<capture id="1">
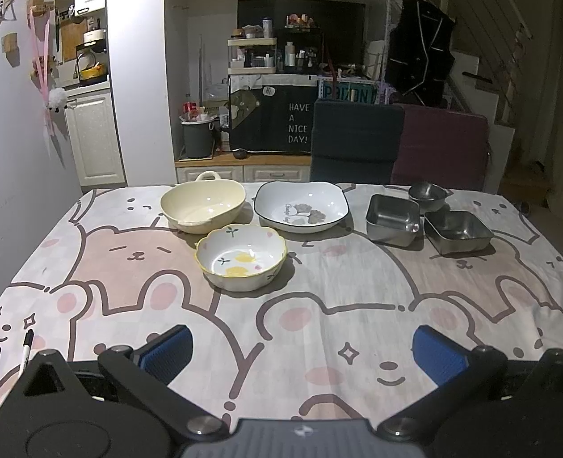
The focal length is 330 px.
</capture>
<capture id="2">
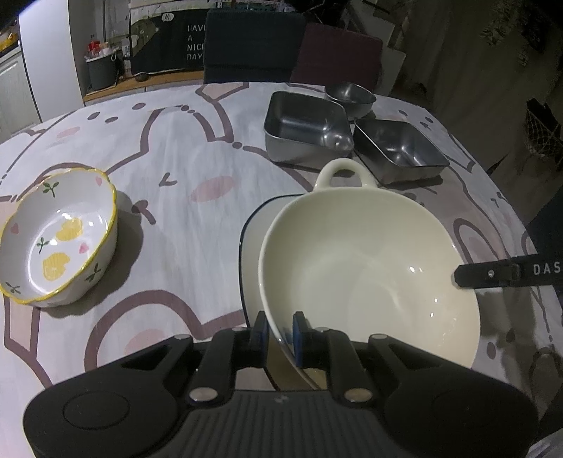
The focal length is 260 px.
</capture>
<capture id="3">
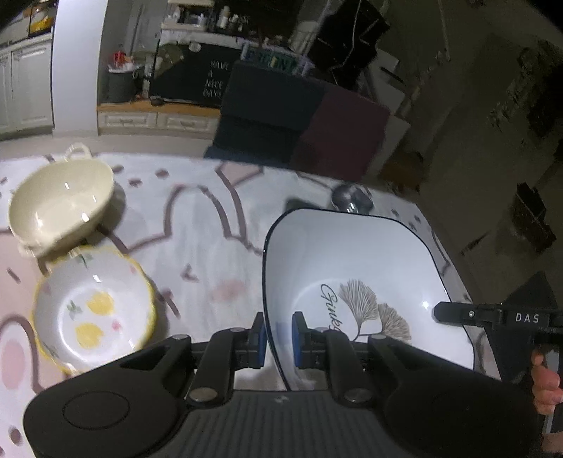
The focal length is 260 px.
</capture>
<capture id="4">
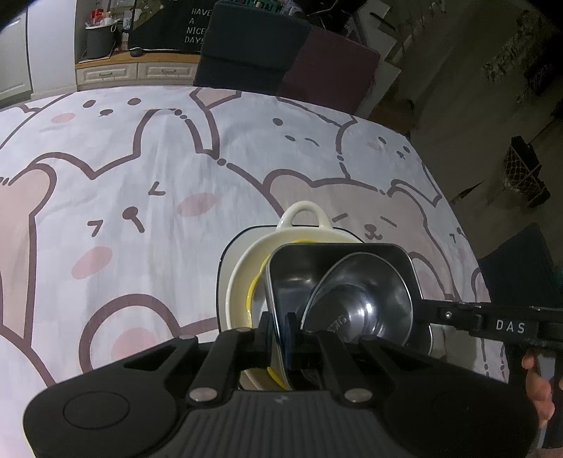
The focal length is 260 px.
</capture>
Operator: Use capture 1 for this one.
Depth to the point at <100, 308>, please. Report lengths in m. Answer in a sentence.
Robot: Its depth is about 0.48 m.
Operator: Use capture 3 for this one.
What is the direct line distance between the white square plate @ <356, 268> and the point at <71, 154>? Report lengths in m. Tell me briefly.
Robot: Approximately 0.47 m.
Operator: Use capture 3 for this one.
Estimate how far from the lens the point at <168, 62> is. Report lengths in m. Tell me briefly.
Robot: Depth: 1.38 m.
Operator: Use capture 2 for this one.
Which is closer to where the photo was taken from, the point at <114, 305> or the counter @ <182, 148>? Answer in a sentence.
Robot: Pretty sure it's the point at <114, 305>.
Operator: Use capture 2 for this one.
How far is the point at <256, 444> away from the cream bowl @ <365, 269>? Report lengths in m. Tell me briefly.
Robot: About 0.19 m, straight-line.
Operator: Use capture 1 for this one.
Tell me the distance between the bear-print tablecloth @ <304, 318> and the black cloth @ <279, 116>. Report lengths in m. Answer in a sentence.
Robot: My estimate is 2.05 m.
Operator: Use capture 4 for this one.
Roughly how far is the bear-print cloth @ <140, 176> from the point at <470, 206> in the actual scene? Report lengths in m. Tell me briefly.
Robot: Looks like 2.70 m.
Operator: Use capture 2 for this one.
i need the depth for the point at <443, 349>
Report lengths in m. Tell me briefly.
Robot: 0.17 m or so.
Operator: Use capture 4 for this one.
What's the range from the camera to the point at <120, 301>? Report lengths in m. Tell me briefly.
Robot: About 0.22 m.
